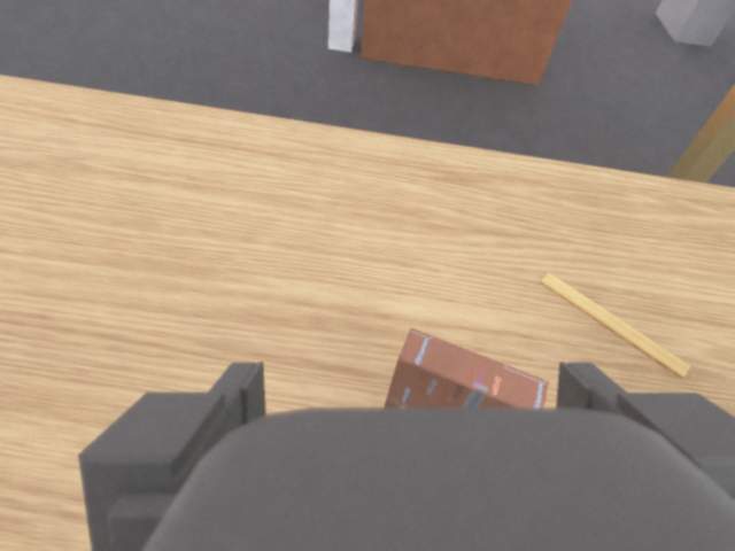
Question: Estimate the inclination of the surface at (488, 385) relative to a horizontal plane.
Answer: approx. 1°

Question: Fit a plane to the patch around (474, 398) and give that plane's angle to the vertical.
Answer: approx. 0°

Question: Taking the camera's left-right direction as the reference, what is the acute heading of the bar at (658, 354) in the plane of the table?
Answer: approx. 44°

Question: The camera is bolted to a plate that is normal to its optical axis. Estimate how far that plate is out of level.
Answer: approx. 40°

